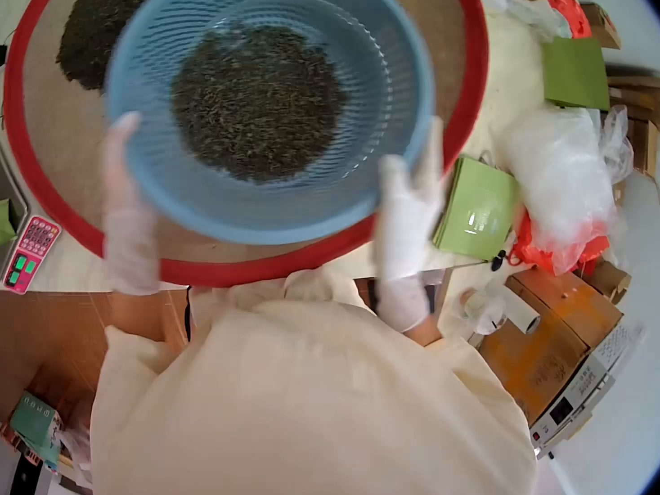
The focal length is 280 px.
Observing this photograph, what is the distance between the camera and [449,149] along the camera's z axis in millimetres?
389

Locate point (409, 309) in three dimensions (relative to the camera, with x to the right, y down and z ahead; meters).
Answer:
(0.086, 0.066, 0.285)

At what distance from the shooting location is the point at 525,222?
0.670m

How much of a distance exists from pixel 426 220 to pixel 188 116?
0.953ft

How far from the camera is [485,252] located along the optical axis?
68.4 centimetres

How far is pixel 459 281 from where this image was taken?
0.734 metres

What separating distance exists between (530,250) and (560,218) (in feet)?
0.509

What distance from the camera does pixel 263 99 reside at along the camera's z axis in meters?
0.293

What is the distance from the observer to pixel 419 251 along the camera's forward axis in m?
0.255

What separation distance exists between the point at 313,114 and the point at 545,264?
2.779ft

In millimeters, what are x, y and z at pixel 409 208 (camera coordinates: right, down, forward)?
(72, -34, 241)

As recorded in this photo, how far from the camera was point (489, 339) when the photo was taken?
848mm

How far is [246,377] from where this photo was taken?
0.206 m

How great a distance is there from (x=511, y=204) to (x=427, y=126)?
0.572m

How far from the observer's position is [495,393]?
0.203m

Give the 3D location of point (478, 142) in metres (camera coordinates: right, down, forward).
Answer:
(0.370, -0.252, 0.574)

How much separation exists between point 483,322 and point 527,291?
9.61 inches
